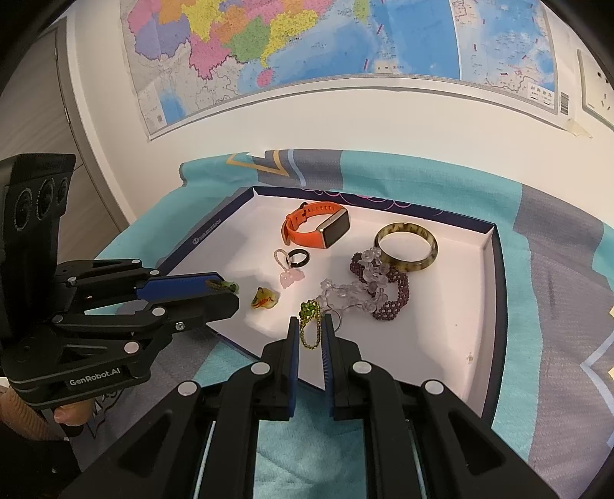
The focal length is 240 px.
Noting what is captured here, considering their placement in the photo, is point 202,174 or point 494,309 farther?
point 202,174

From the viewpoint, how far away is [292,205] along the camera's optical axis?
0.935 ft

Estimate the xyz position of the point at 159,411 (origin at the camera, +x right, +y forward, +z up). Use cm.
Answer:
(-4.6, 5.2, -4.5)

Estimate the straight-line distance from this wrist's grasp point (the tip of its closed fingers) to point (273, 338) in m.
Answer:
0.05

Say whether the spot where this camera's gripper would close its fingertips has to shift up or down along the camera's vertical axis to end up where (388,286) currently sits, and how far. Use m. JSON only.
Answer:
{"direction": "up", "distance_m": 0.021}

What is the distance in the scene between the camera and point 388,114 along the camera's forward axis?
0.794 feet

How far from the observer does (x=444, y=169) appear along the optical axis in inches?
9.51

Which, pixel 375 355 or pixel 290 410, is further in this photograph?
pixel 375 355

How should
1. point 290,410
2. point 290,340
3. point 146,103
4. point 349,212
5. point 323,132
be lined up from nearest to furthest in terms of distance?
point 290,410 → point 290,340 → point 349,212 → point 323,132 → point 146,103

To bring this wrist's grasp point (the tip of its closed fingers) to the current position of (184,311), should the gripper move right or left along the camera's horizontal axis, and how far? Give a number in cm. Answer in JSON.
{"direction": "left", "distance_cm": 6.7}

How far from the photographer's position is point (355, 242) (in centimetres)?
22.7

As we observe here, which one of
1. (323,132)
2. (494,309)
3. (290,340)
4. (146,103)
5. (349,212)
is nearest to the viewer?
(290,340)

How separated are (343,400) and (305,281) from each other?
0.461 ft

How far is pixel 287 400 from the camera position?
0.226 ft

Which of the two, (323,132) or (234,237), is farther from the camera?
(323,132)

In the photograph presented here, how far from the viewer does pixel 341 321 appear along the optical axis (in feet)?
0.56

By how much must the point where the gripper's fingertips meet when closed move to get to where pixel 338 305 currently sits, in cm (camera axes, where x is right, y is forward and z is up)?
(2.2, 4.9, 0.6)

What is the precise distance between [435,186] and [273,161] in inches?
10.14

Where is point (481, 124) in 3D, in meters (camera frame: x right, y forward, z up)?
(0.204, 0.184, 0.167)

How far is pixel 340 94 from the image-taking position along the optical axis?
25.3 centimetres

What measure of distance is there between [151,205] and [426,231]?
1059mm

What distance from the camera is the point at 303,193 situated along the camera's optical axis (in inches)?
10.63

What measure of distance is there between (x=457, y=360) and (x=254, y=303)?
163 mm

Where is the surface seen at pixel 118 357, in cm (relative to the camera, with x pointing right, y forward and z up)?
(-7.5, 6.5, -3.6)

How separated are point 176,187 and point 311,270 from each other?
2.099 ft

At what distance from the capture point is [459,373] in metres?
0.12

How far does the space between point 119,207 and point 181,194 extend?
3.398 ft
